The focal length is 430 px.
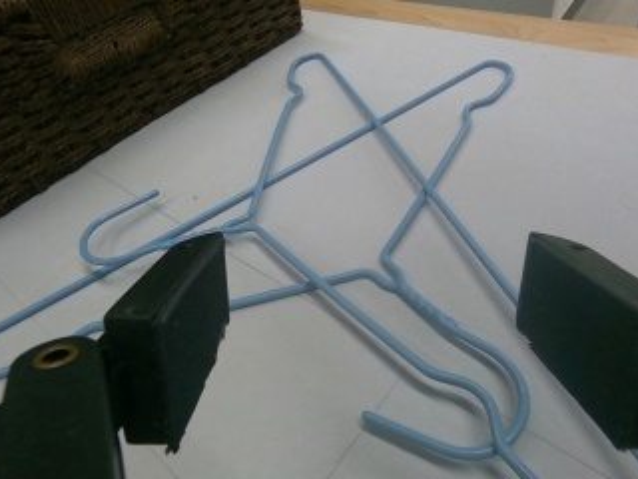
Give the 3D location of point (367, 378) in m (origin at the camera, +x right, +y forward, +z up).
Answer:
(0.021, 0.183, -0.059)

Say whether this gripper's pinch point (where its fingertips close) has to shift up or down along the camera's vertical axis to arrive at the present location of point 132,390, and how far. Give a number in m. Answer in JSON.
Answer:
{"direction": "down", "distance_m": 0.018}

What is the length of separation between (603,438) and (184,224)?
9.11 inches

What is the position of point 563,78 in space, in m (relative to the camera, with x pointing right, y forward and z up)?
(0.177, 0.306, 0.117)

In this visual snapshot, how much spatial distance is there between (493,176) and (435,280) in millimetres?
84

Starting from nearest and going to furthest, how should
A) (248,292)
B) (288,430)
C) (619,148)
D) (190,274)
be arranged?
(190,274)
(288,430)
(248,292)
(619,148)

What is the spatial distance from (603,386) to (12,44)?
1.115 feet

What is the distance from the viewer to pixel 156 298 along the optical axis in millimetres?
72

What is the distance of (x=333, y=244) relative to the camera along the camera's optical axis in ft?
0.779

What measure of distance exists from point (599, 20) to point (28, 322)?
1.932 meters

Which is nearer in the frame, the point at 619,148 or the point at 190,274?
the point at 190,274

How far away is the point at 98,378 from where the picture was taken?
60 mm

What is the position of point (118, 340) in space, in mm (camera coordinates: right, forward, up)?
(-31, 68, -16)

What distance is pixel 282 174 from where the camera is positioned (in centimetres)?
28.3

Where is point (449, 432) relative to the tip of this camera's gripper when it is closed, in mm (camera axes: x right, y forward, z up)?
(37, 50, -67)

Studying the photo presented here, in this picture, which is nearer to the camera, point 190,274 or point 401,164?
point 190,274

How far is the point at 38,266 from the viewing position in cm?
26.6

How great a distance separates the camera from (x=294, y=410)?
0.179 m

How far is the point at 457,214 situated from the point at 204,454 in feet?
0.554

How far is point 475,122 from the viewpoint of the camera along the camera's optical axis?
0.289 meters

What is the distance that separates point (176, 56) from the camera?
35.6 cm

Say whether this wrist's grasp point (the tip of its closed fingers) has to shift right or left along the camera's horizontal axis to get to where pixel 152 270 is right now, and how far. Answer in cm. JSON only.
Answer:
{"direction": "left", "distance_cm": 4.4}

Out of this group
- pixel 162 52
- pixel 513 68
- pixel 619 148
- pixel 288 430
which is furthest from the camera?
pixel 162 52

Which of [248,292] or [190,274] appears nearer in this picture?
[190,274]

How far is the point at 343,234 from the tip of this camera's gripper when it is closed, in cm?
12.9

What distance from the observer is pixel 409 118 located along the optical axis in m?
0.306

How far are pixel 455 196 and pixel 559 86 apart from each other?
0.137 meters
